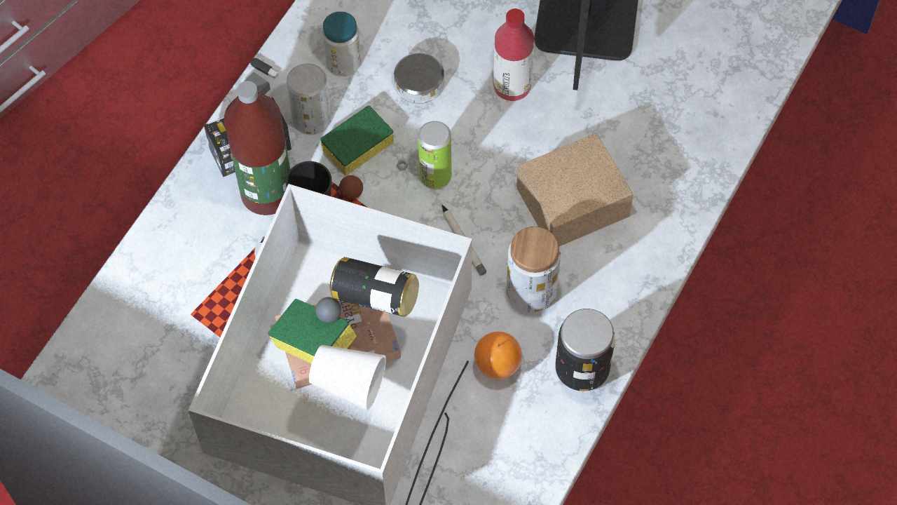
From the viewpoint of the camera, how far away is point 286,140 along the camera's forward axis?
298.1 cm

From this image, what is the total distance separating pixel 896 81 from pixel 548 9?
1024 millimetres

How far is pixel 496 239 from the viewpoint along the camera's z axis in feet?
9.611

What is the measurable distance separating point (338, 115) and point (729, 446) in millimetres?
1010

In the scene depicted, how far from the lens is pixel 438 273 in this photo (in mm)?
2869

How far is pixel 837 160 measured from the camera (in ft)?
12.167

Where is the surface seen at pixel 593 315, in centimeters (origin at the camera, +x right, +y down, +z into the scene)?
(21.9, 9.5, 271.8)

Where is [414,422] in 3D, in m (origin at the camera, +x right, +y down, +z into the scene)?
(-0.051, 0.257, 2.715)

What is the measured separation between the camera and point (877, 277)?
358.2 cm

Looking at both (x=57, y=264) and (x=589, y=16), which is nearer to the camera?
(x=589, y=16)

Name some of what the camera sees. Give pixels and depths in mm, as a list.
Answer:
- plug (264, 67): 3075 mm
- sponge (308, 332): 2752 mm

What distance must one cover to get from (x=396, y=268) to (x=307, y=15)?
524 mm

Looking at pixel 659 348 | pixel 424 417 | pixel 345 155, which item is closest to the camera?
pixel 424 417

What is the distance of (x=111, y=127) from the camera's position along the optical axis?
3.759 m

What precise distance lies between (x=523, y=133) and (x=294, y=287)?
473 mm

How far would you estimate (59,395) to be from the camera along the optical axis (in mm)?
2807

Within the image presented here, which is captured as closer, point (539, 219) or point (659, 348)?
point (539, 219)

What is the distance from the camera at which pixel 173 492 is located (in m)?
2.402
